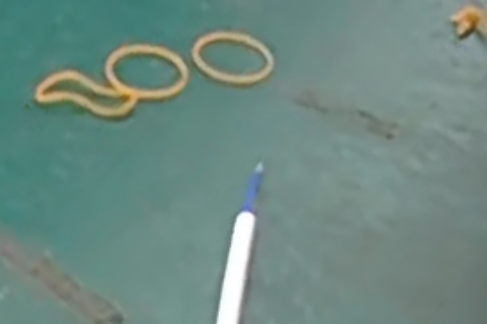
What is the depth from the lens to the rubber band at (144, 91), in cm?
44.8
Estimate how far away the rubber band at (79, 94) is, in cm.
42.9
